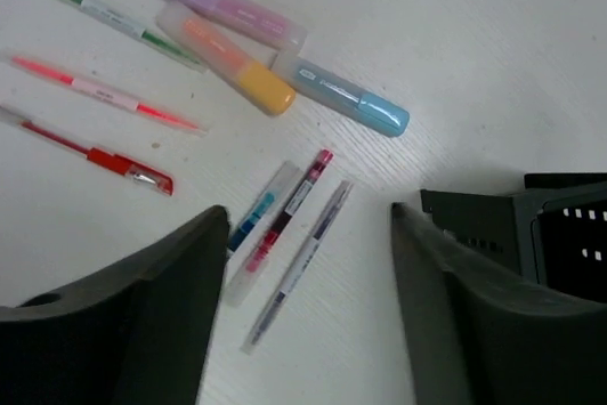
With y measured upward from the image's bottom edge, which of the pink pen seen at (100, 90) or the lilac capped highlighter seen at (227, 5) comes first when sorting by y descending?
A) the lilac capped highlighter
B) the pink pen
A
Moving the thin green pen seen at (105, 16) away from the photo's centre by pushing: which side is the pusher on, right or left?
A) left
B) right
B
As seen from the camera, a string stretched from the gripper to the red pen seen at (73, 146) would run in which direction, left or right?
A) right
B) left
B
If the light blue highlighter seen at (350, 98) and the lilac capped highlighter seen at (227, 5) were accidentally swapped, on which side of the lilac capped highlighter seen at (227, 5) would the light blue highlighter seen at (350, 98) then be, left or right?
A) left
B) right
A
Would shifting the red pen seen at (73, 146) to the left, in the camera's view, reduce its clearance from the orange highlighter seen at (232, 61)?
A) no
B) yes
A
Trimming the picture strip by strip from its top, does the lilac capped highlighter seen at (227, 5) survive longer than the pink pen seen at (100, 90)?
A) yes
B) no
B
